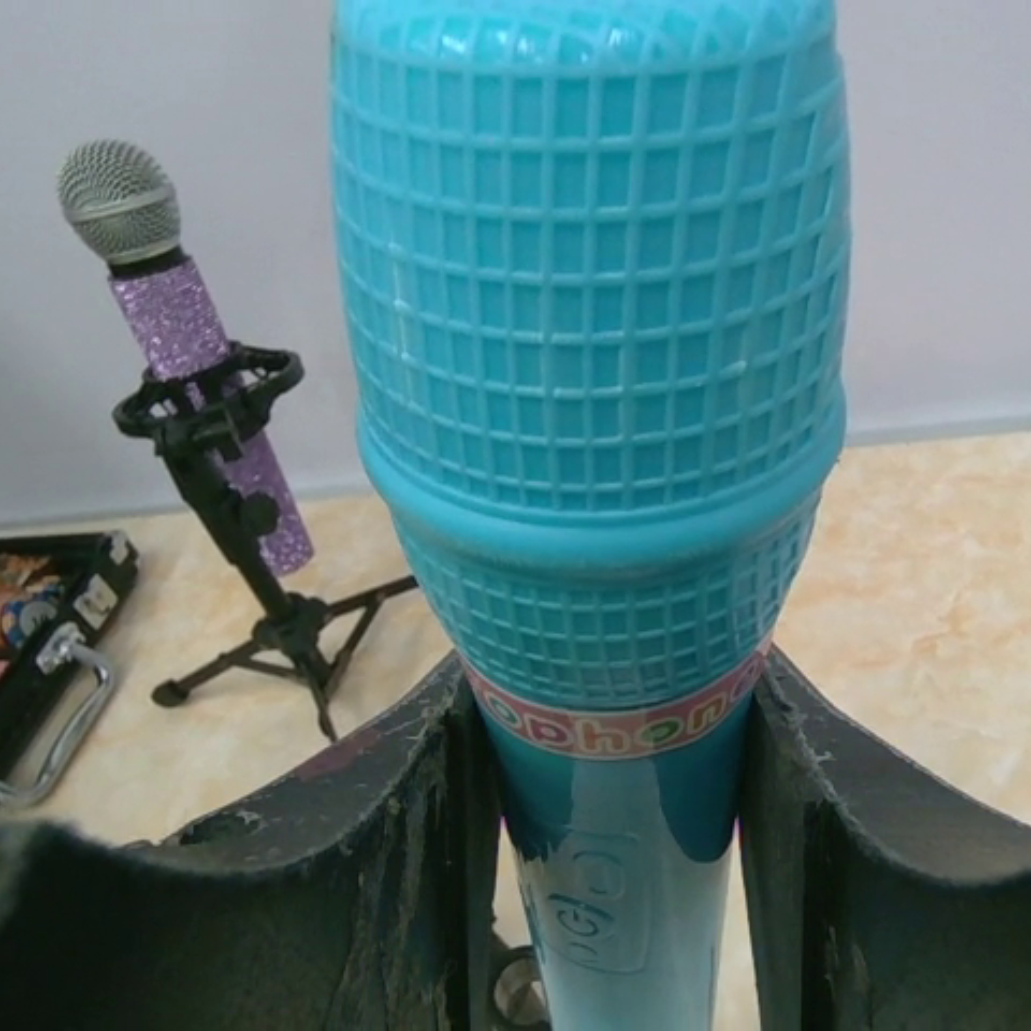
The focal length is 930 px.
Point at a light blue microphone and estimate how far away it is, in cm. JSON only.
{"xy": [593, 202], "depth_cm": 6.3}
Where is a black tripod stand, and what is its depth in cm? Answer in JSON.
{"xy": [202, 413], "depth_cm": 42.7}
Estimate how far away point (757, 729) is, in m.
0.11
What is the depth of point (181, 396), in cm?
47.0
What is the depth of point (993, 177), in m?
0.55
